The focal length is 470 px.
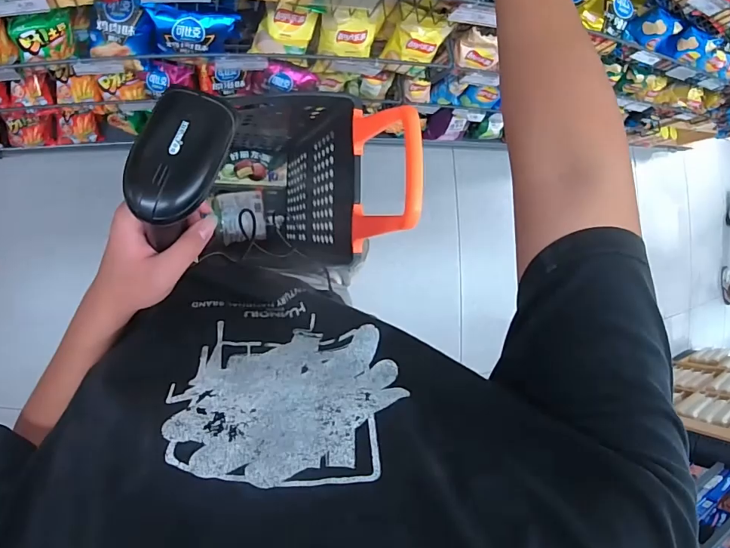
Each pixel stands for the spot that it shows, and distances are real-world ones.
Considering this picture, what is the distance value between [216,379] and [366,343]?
0.405ft

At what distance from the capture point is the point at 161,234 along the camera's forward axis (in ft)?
1.119

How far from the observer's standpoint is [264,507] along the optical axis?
0.227 m

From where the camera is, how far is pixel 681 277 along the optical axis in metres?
2.202

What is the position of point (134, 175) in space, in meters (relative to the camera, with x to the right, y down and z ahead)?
(-0.157, -0.064, 0.283)

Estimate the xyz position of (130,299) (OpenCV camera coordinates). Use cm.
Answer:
(-18.9, 2.5, 34.5)

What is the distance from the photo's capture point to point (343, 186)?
1018 millimetres

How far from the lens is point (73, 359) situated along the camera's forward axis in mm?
350

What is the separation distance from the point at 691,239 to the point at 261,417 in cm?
278.0

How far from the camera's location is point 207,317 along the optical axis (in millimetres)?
407

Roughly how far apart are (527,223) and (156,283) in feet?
0.961

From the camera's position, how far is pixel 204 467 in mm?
248

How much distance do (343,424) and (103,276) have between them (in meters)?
0.234

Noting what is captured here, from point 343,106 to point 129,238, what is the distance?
0.757m

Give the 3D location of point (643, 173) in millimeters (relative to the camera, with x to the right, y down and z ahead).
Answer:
(1455, -444, 2045)

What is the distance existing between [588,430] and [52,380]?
432 mm

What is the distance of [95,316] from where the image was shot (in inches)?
13.54

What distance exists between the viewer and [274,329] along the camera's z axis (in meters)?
0.404
